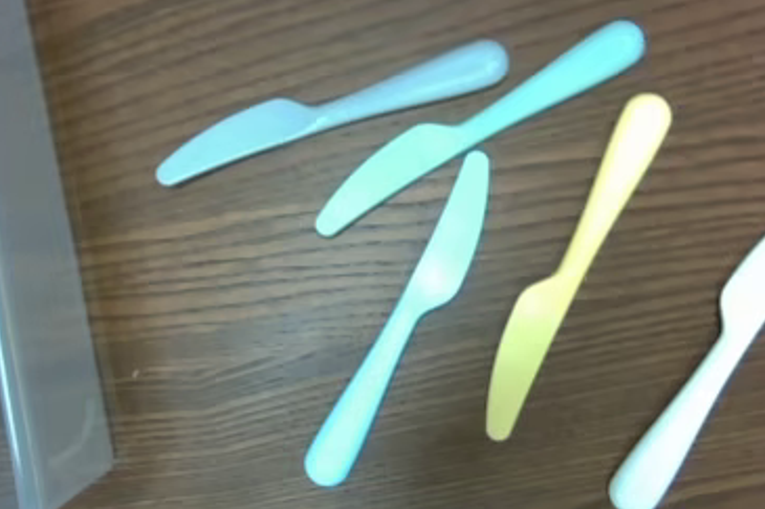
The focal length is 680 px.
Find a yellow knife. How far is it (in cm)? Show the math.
Pixel: (646, 118)
Opposite edges: (486, 420), (655, 95)
Size in pixels = sqrt((655 - 486)^2 + (420 - 95)^2) = 366 px
Real size ≈ 16.8 cm
Depth = focal length * real size / size in pixels = 680 * 16.8 / 366 = 31.2 cm
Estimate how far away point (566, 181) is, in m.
0.319
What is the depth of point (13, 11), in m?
0.325
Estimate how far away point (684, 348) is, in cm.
31.4
